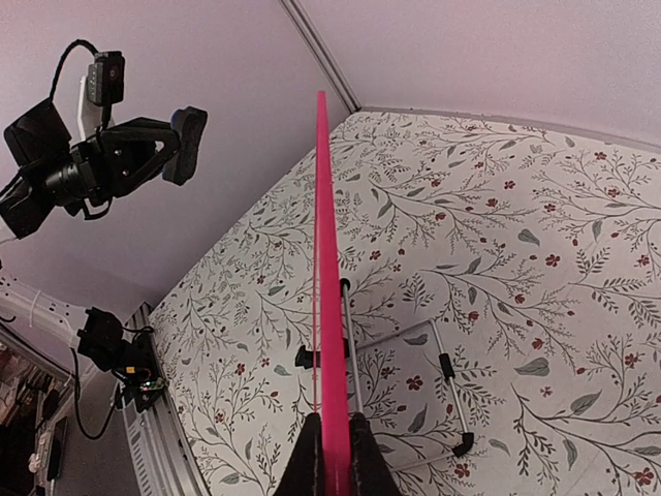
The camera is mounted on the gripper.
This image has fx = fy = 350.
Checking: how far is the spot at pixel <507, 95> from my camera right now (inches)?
20.2 inches.
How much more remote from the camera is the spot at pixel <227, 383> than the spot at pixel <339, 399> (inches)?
14.9 inches.
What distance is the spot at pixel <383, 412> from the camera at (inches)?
12.9 inches.
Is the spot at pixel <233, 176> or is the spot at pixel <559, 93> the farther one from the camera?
The spot at pixel <233, 176>.
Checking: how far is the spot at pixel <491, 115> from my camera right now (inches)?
21.9 inches.
